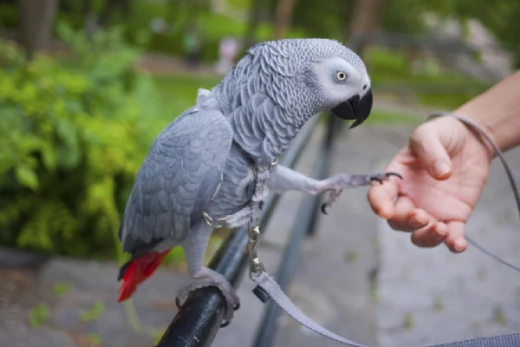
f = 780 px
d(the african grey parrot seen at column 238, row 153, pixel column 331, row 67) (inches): 4.4
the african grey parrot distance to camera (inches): 27.4
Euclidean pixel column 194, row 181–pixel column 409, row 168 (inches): 9.9
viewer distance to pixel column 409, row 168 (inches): 32.2
